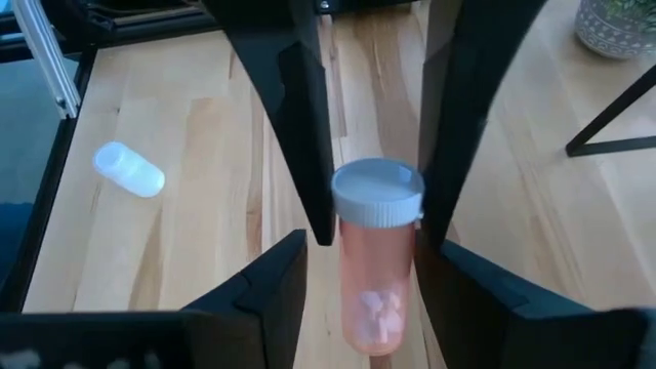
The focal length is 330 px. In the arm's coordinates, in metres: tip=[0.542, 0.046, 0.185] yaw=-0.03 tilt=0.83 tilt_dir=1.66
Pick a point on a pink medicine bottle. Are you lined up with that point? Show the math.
Pink medicine bottle: at (376, 277)
Where the gripper would land if lowered straight down: (366, 240)
Gap right in the image ≈ 0.003 m
Gap up in the image ≈ -0.014 m
Image right, in the arm's axes = (cos(yaw), sin(yaw)) = (cos(-0.03), sin(-0.03)) = (1.000, -0.030)
Image up, in the arm's axes = (-sin(yaw), cos(yaw)) = (0.030, 1.000)
Move = gap right × image right + gap up × image up = 0.003 × (1.000, -0.030) + (-0.014) × (0.030, 1.000) = (0.003, -0.014) m
Target = tip + move = (0.542, 0.046) + (0.003, -0.014) = (0.545, 0.032) m
Length of the move = √(0.003² + (-0.014)²) = 0.014 m
Lined up (within 0.02 m)? 0.014 < 0.02, so yes
